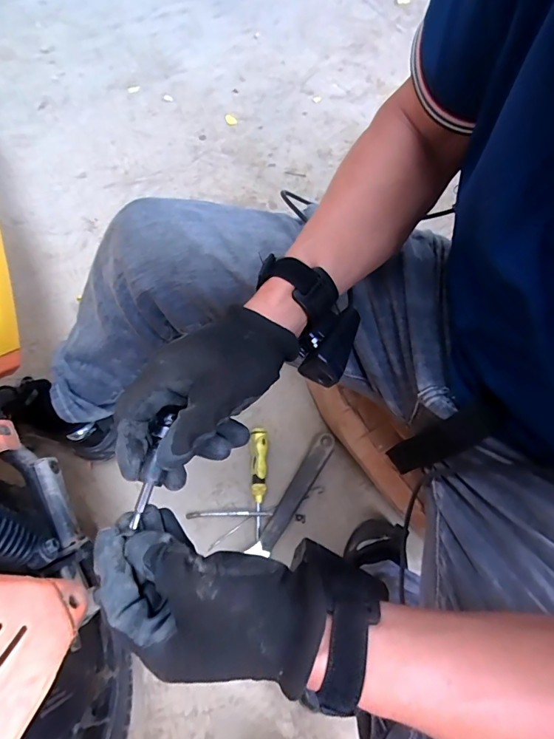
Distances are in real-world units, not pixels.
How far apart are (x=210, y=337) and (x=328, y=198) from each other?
0.159 m

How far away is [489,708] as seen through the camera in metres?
0.209

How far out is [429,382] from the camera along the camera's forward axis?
0.373 meters

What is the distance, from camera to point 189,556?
258 mm

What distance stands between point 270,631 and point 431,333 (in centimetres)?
28.5

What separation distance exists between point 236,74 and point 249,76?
0.125 feet

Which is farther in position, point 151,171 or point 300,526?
point 151,171

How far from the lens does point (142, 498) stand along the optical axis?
27.9cm

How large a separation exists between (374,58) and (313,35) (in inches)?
8.21

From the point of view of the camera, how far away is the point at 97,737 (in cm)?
48.1

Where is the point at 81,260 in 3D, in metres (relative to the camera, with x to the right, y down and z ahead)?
(-0.441, -0.246, 0.930)

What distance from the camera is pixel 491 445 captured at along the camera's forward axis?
349mm

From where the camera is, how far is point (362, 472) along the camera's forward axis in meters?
0.721

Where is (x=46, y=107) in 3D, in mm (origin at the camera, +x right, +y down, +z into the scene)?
(-643, -729, 1149)

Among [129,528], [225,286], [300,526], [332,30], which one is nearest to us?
[129,528]

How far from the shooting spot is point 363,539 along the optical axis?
617mm

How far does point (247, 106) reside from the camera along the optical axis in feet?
3.666

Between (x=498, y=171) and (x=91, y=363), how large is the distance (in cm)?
50.3

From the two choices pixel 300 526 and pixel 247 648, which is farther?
pixel 300 526

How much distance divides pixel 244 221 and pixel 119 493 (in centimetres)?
54.1

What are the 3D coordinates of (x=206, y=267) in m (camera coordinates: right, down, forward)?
(-0.068, -0.098, 0.395)

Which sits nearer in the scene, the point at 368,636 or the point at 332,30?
the point at 368,636

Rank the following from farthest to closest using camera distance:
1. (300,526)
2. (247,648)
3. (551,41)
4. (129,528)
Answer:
(300,526)
(129,528)
(247,648)
(551,41)
